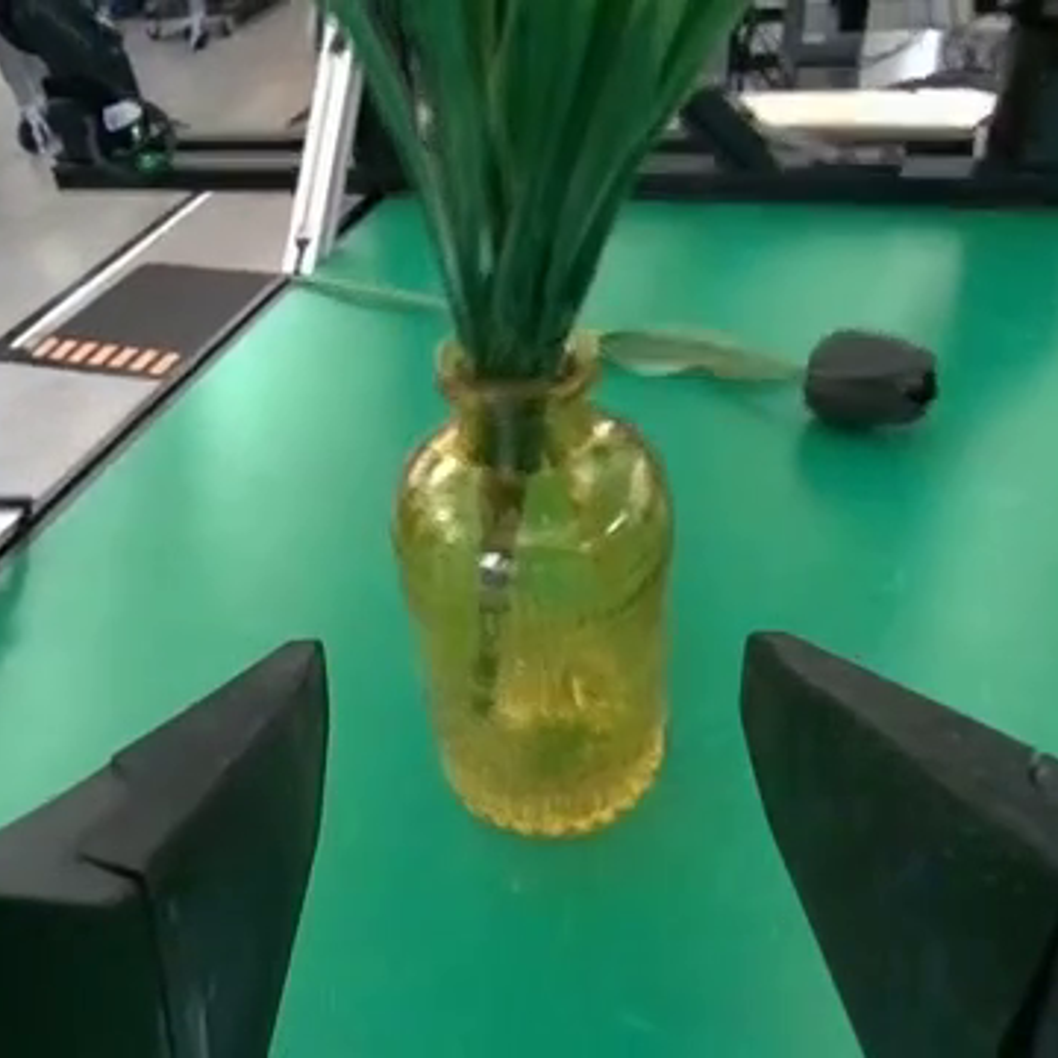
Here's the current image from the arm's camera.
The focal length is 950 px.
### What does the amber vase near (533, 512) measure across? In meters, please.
roughly 0.055 meters

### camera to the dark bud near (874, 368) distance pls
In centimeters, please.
roughly 34.1 centimeters

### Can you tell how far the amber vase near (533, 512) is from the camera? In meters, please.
roughly 0.182 meters

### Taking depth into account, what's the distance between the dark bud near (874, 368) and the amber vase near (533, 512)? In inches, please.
roughly 8.6 inches

